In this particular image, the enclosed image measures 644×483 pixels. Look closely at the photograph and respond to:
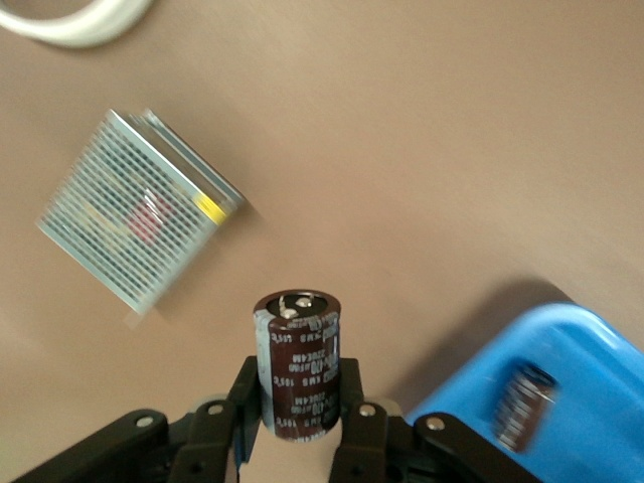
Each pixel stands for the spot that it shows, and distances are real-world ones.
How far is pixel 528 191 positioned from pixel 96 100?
0.329 metres

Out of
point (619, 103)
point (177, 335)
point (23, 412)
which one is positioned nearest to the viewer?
point (619, 103)

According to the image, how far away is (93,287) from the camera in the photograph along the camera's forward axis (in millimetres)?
337

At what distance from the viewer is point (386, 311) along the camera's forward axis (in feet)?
1.021

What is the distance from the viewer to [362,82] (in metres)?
0.271

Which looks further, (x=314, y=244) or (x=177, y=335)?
(x=177, y=335)

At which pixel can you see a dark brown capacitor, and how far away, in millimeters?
(298, 356), 127 millimeters

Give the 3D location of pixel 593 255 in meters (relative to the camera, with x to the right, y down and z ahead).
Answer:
(0.195, 0.007, 0.281)

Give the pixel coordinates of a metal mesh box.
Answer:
(135, 221)

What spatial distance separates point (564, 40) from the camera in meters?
0.250

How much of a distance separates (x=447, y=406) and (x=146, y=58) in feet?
1.119

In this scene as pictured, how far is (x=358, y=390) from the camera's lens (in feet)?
0.437

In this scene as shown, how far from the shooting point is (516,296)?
296 millimetres

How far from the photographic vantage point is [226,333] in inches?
13.10

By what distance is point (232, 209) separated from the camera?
0.973 feet

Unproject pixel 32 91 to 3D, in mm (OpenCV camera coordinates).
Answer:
(-227, -120, 300)

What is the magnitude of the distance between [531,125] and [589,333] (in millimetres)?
150

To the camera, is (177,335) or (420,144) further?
(177,335)

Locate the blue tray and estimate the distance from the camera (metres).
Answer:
[594,352], 0.295 metres

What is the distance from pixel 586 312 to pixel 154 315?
33.4cm
